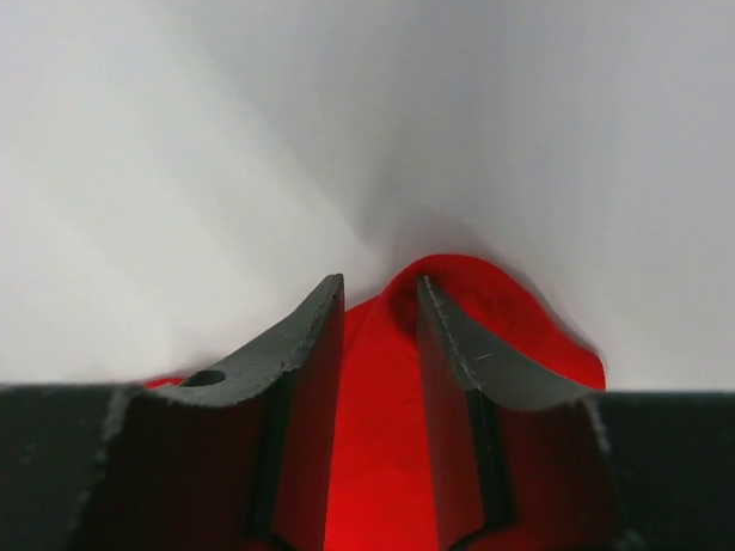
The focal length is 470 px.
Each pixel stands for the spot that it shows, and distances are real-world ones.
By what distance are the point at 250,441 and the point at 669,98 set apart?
0.475 ft

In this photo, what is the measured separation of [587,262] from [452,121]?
0.069m

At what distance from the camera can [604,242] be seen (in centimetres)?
15.3

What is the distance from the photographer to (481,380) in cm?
7.4

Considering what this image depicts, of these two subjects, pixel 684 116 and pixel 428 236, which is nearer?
pixel 684 116

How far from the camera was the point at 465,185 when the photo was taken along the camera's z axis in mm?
160

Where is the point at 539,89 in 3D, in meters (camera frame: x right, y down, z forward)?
(0.054, -0.059, 0.140)

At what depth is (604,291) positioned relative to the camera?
0.160m

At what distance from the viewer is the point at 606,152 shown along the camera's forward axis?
0.141 meters

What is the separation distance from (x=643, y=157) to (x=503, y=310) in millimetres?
67

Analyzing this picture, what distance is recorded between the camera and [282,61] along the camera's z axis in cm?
15.6

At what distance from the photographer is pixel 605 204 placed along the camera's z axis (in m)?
0.148

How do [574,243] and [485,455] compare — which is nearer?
[485,455]

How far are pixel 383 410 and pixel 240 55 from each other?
0.481 feet

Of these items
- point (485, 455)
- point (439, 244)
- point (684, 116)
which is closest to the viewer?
point (485, 455)

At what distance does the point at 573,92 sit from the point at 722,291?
82 millimetres

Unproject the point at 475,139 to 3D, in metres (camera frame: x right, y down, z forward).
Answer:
(0.037, -0.047, 0.152)

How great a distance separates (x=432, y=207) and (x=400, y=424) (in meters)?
0.092

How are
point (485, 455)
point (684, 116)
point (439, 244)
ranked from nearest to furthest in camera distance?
1. point (485, 455)
2. point (684, 116)
3. point (439, 244)

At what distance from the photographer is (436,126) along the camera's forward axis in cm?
15.2

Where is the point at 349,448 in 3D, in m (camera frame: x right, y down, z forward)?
(-0.008, 0.075, 0.198)

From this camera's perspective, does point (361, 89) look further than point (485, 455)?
Yes

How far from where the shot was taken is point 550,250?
162mm
